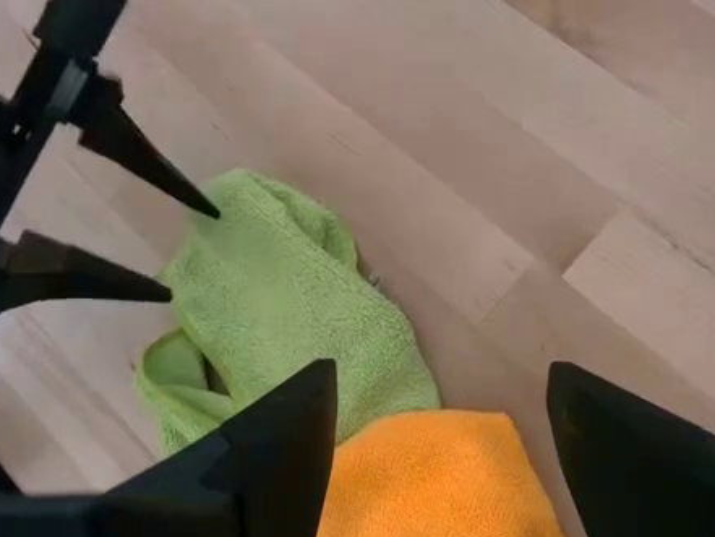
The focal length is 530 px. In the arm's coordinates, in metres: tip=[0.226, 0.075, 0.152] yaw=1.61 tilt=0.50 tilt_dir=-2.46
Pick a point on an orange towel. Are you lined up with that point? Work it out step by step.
Orange towel: at (438, 516)
Going straight down, the gripper lands at: (532, 338)
Offset right in the picture ≈ -0.037 m
Offset up in the picture ≈ -0.077 m
Picture right, in the arm's axes = (cos(yaw), sin(yaw)) = (cos(1.61), sin(1.61)) = (-0.039, 0.999)
Picture up, in the arm's axes = (-sin(yaw), cos(yaw)) = (-0.999, -0.039)
Move = offset right · picture right + offset up · picture up = -0.037 · (-0.039, 0.999) + (-0.077) · (-0.999, -0.039) = (0.078, -0.034) m
New position = tip + move = (0.226, 0.075) + (0.078, -0.034) = (0.304, 0.041) m
Length of the move = √(0.078² + (-0.034)²) = 0.085 m
Lined up (within 0.02 m)? 0.085 ≥ 0.02, so no
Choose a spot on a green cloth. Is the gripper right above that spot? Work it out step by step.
Green cloth: at (279, 307)
Going straight down, the gripper lands at: (532, 338)
Offset right in the picture ≈ -0.130 m
Offset up in the picture ≈ 0.016 m
Picture right, in the arm's axes = (cos(yaw), sin(yaw)) = (cos(1.61), sin(1.61)) = (-0.039, 0.999)
Picture up, in the arm's axes = (-sin(yaw), cos(yaw)) = (-0.999, -0.039)
Move = offset right · picture right + offset up · picture up = -0.130 · (-0.039, 0.999) + 0.016 · (-0.999, -0.039) = (-0.011, -0.130) m
New position = tip + move = (0.226, 0.075) + (-0.011, -0.130) = (0.215, -0.055) m
Length of the move = √((-0.011)² + (-0.130)²) = 0.130 m
Lined up (within 0.02 m)? 0.130 ≥ 0.02, so no
